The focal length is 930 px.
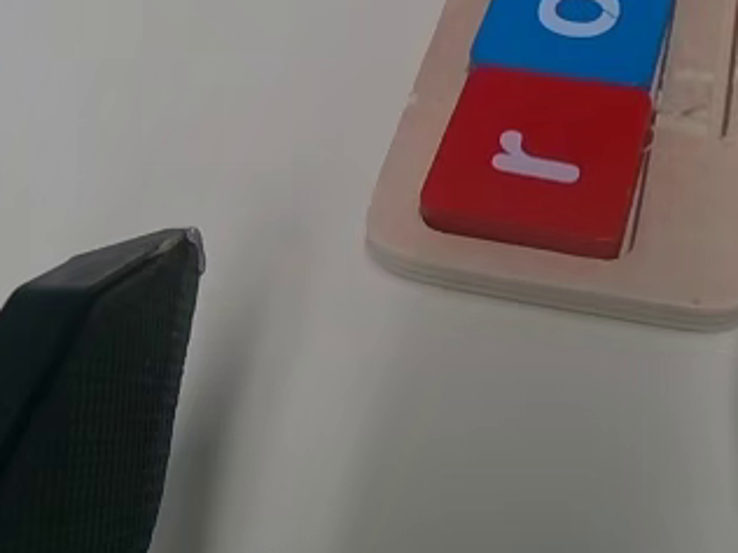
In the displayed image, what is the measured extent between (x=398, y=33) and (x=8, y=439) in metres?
0.121

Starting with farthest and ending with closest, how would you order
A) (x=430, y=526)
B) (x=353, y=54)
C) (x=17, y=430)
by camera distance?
1. (x=353, y=54)
2. (x=430, y=526)
3. (x=17, y=430)

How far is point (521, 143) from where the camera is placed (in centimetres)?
13.4

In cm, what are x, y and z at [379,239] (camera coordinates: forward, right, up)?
(13.8, 0.2, 0.6)

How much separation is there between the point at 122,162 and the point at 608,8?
8.8cm

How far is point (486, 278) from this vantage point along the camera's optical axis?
0.433ft

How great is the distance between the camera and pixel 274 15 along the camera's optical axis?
178 millimetres

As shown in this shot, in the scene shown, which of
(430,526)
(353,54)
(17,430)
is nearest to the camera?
(17,430)

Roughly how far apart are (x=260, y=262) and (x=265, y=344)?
1.5 cm

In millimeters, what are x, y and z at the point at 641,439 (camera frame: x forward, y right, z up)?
(124, 36, -22)

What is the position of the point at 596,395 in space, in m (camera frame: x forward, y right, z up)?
(0.127, 0.031, -0.016)

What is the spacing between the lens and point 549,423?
12.6 centimetres

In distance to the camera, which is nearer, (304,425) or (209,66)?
(304,425)

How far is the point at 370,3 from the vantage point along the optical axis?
6.89 inches

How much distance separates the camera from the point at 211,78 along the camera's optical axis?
171mm

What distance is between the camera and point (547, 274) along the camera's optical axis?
0.421 feet

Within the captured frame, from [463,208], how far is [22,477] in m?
0.078

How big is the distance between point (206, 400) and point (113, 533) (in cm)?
5.7

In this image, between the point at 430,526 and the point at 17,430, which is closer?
the point at 17,430

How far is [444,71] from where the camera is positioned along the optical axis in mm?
152

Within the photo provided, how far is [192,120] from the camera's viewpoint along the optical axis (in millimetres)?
166

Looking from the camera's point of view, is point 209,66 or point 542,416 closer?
point 542,416

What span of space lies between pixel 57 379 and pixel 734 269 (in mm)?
91
